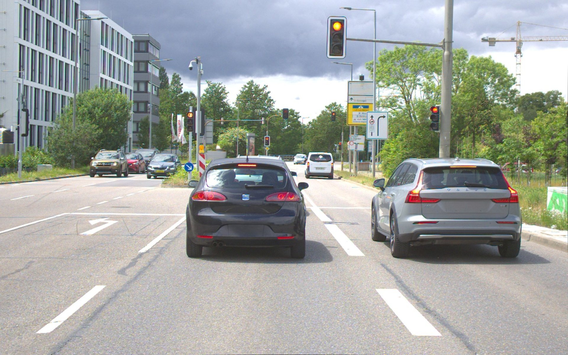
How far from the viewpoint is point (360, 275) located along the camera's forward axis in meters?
13.0

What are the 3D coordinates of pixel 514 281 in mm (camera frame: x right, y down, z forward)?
(2856, 1313, 12449)

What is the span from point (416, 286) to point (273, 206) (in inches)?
108

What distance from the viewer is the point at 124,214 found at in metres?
24.3

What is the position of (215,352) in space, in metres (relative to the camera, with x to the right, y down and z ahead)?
(-0.52, 1.39, 7.96)

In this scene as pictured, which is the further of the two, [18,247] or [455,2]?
[455,2]

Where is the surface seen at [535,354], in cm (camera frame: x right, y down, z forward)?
(199, 140, 794)

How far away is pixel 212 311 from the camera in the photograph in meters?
9.85

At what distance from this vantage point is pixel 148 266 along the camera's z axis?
1366 cm

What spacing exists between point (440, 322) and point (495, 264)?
17.0 ft

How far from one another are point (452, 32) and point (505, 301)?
24904 mm

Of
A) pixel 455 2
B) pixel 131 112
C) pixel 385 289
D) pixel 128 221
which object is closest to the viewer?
pixel 385 289

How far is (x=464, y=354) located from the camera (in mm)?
7872

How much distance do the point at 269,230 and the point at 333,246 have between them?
134 inches

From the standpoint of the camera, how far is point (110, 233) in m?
18.6

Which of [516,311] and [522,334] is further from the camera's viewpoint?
[516,311]

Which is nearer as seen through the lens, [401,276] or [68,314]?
[68,314]

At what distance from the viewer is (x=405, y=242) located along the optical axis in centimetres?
1445

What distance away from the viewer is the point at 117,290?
11359 mm

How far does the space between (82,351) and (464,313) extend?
156 inches

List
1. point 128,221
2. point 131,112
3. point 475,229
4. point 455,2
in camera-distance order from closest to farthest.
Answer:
point 475,229 < point 128,221 < point 455,2 < point 131,112

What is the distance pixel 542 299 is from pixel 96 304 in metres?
4.72

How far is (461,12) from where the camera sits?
34.5m
